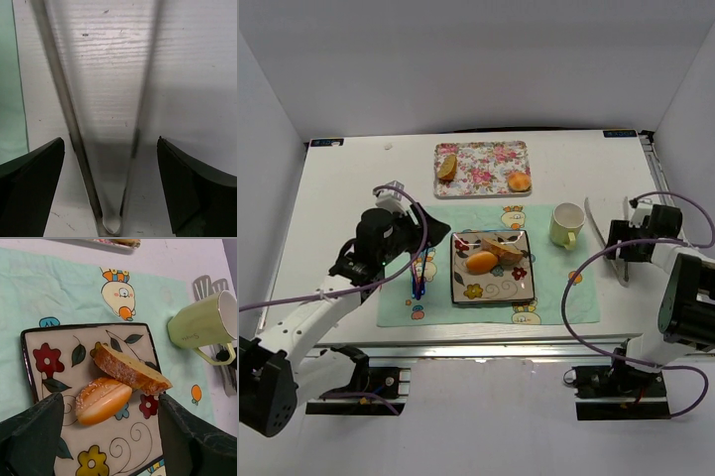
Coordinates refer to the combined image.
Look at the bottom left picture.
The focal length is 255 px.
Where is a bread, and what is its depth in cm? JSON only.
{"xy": [130, 370], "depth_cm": 30.1}
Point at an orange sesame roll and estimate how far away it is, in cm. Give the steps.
Position in the image: (101, 400)
Edge pixels: (78, 421), (119, 381)
Apparent size = √((119 - 78)² + (421 - 381)²) = 57 px
Real size ≈ 6.7 cm
Depth = focal length · real size / apparent size = 255 · 6.7 / 57 = 30.0 cm
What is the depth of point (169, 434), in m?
0.11
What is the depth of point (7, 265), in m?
0.30
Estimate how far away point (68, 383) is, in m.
0.32
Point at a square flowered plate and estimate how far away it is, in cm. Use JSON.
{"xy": [111, 471], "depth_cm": 32.9}
